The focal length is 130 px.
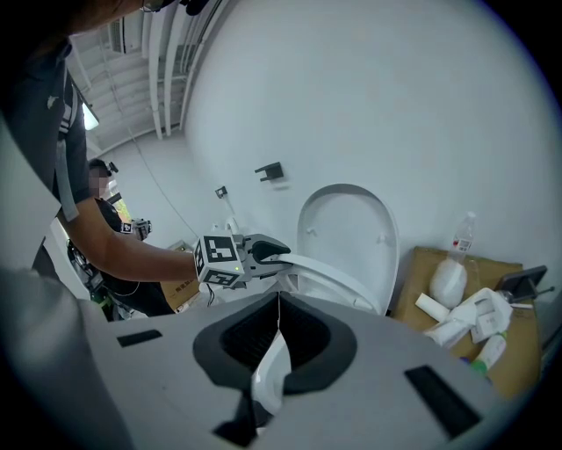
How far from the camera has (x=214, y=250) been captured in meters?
0.205

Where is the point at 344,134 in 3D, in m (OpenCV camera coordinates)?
(0.257, -0.371, 0.444)

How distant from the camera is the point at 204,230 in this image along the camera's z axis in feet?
7.926

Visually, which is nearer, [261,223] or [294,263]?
[294,263]

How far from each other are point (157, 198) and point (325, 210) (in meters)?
2.774

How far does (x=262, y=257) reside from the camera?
1.070 ft

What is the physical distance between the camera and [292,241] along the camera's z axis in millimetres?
1107

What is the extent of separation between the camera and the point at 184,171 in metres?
2.063

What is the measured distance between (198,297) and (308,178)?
1.831 metres

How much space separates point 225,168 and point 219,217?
1.379 meters

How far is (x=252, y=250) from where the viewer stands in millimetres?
279

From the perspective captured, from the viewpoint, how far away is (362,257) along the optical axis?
40.1cm

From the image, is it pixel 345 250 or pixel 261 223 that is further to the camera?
pixel 261 223

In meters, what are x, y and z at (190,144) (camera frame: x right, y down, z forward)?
(-1.637, -1.470, 1.909)

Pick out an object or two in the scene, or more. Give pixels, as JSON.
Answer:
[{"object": "seat", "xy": [338, 280]}]

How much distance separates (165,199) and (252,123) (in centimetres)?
223.6

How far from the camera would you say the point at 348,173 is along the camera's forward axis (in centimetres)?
52.3
